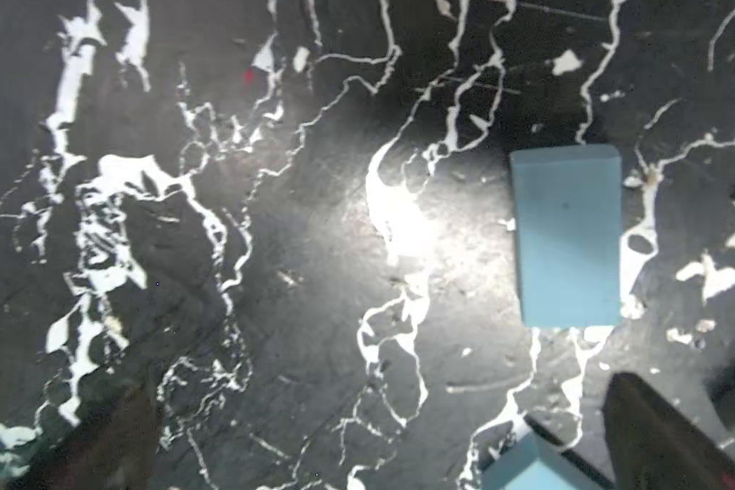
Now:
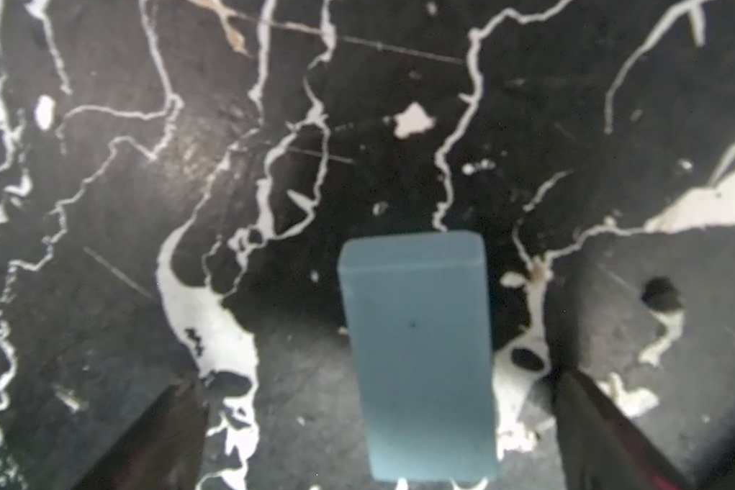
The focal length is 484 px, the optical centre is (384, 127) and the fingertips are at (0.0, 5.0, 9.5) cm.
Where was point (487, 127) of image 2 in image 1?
[621, 67]
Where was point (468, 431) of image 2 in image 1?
[599, 288]
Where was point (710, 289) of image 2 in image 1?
out of view
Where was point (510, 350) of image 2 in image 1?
[628, 235]
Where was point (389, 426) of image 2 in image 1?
[541, 284]
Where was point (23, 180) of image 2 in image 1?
[278, 108]
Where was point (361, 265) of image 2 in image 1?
[529, 162]
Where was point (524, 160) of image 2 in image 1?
[646, 90]
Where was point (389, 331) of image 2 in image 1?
[547, 211]
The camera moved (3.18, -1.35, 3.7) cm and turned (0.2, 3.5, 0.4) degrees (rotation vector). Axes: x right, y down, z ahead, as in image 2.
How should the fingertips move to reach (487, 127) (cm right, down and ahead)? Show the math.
Same point in image 1: (621, 67)
Lens distortion: small
Corrected for the turn = (621, 67) rotated by (-0.2, -3.5, -0.4) degrees = (585, 69)
Parallax in x = 585 - 487 = 98 px
Pixels from centre = 585 - 384 = 201 px
Depth = (focal length * move right - pixels from centre * move ahead) / parallax = (484 * 3.18 - 201 * 3.7) / 98 = (1539.12 - 743.7) / 98 = 795.42 / 98 = 8.1 cm
Right of the camera = (x - centre x) * depth / focal length = (487 - 384) * 8.1 / 484 = 1.7 cm
Down from the camera = (y - centre y) * depth / focal length = (127 - 127) * 8.1 / 484 = 0.0 cm
From the fingertips = (right, down, depth) - fingertips = (1.7, 0.0, 8.1) - (0.0, 5.0, 9.5) = (1.7, -5.0, -1.4) cm
Between the fingers? no
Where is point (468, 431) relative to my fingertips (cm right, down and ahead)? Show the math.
Same point in image 1: (599, 288)
Lens distortion: small
Corrected for the turn = (599, 288) rotated by (-0.2, -3.5, -0.4) degrees = (566, 285)
Parallax in y = 285 - 431 = -146 px
Pixels from centre = 285 - 127 = 158 px
Depth = (focal length * move down - pixels from centre * move ahead) / parallax = (484 * (-1.35) - 158 * 3.7) / (-146) = (-653.4 - 584.6) / (-146) = -1238 / (-146) = 8.5 cm
Right of the camera ≈ 1.5 cm
Down from the camera ≈ 5.0 cm
From the fingertips = (right, down, depth) - fingertips = (1.5, 5.0, 8.5) - (0.0, 5.0, 9.5) = (1.5, 0.0, -1.0) cm
Between the fingers? yes
